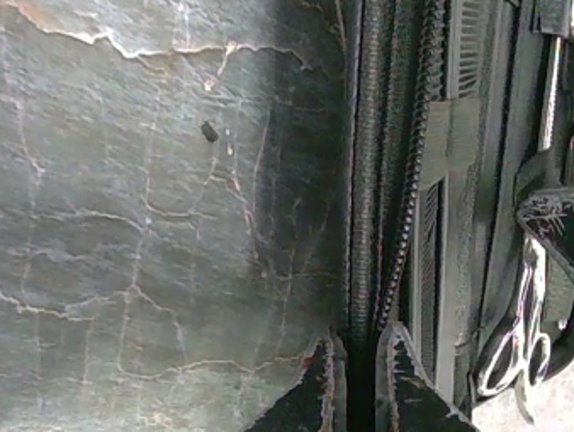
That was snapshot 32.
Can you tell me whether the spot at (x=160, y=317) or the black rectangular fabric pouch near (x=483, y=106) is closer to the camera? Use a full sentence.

Of the spot at (x=160, y=317) and the black rectangular fabric pouch near (x=483, y=106), the lower depth value goes to the spot at (x=160, y=317).

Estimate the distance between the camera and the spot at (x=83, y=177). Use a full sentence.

The estimated depth of the spot at (x=83, y=177) from the camera is 12.9 centimeters.

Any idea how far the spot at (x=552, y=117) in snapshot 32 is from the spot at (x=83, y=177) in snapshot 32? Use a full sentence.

Going straight from the spot at (x=552, y=117) in snapshot 32 to the spot at (x=83, y=177) in snapshot 32 covers 18.2 centimeters.

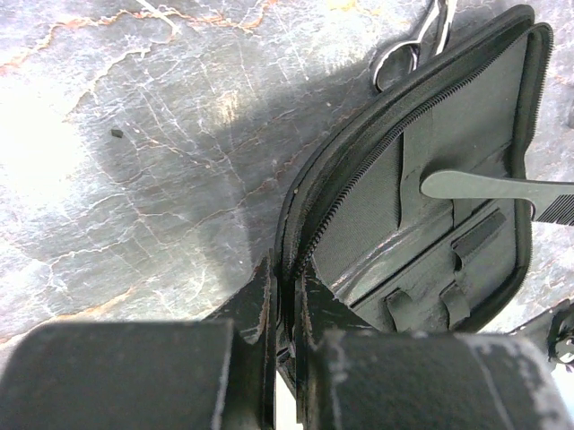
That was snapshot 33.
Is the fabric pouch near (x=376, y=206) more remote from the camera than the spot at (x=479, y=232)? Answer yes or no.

No

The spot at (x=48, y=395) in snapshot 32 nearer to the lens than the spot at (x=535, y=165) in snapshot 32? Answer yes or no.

Yes

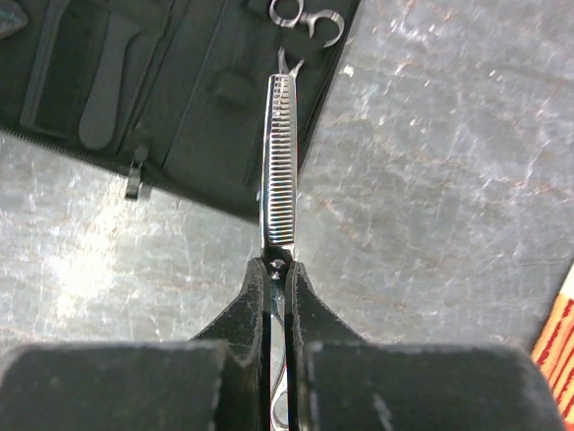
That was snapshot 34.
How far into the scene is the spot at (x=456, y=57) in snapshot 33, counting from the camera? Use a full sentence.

Measured from the camera, the spot at (x=456, y=57) in snapshot 33 is 16.3 centimeters away.

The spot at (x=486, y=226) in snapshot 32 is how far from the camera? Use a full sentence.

In camera coordinates, the spot at (x=486, y=226) in snapshot 32 has a depth of 22.7 centimeters.

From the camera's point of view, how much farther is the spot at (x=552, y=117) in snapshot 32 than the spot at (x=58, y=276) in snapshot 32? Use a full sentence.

Behind the spot at (x=58, y=276) in snapshot 32, at a greater camera distance, sits the spot at (x=552, y=117) in snapshot 32, by 11.6 centimeters.

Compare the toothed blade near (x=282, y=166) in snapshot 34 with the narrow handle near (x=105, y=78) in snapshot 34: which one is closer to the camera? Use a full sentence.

Of the toothed blade near (x=282, y=166) in snapshot 34 and the narrow handle near (x=105, y=78) in snapshot 34, the camera is closer to the toothed blade.

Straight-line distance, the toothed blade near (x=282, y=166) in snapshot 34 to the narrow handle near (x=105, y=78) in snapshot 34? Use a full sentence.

The direct distance between the toothed blade near (x=282, y=166) in snapshot 34 and the narrow handle near (x=105, y=78) in snapshot 34 works out to 20.8 centimeters.

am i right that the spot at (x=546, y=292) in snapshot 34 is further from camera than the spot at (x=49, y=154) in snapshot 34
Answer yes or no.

Yes

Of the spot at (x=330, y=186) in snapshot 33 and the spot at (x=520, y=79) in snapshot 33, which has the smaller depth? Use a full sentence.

From the camera's viewpoint, the closer of the spot at (x=330, y=186) in snapshot 33 and the spot at (x=520, y=79) in snapshot 33 is the spot at (x=330, y=186) in snapshot 33.

